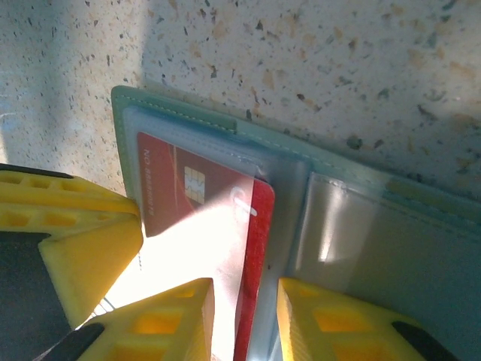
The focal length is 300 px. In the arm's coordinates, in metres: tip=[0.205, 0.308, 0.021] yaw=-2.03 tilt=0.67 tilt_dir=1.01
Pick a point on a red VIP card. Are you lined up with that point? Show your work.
Red VIP card: pixel (207, 212)
Spot straight below the gripper: (256, 283)
Offset right in the image ~ -0.021 m
Offset up in the image ~ 0.020 m
Image right, in the arm's axes = (cos(yaw), sin(yaw)) = (cos(-2.03), sin(-2.03)) = (-0.443, -0.896)
Image up, in the arm's axes = (-sin(yaw), cos(yaw)) = (0.896, -0.443)
Move = offset right * image right + offset up * image up = -0.021 * (-0.443, -0.896) + 0.020 * (0.896, -0.443) = (0.027, 0.010) m
Goal = tip + move = (0.205, 0.308) + (0.027, 0.010) = (0.232, 0.318) m
Length of the move = sqrt(0.027**2 + 0.010**2) = 0.029 m
Lined up (within 0.02 m)? 0.029 >= 0.02, so no
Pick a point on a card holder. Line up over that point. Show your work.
Card holder: pixel (376, 236)
Spot straight below the gripper: (256, 283)
Offset right in the image ~ 0.033 m
Offset up in the image ~ 0.031 m
Image right, in the arm's axes = (cos(yaw), sin(yaw)) = (cos(-2.03), sin(-2.03)) = (-0.443, -0.896)
Image up, in the arm's axes = (-sin(yaw), cos(yaw)) = (0.896, -0.443)
Move = offset right * image right + offset up * image up = 0.033 * (-0.443, -0.896) + 0.031 * (0.896, -0.443) = (0.013, -0.043) m
Goal = tip + move = (0.205, 0.308) + (0.013, -0.043) = (0.218, 0.265) m
Length of the move = sqrt(0.013**2 + (-0.043)**2) = 0.045 m
Lined up before moving (within 0.02 m)? 0.045 >= 0.02, so no
